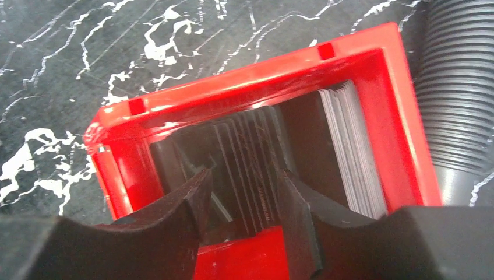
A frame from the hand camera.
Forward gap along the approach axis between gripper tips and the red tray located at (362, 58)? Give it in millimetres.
30 millimetres
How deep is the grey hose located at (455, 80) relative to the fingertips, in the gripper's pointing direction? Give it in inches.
1.8 inches
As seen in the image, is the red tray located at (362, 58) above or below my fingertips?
above
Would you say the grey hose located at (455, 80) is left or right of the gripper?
right
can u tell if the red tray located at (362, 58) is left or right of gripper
right
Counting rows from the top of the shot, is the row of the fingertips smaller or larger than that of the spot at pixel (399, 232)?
smaller
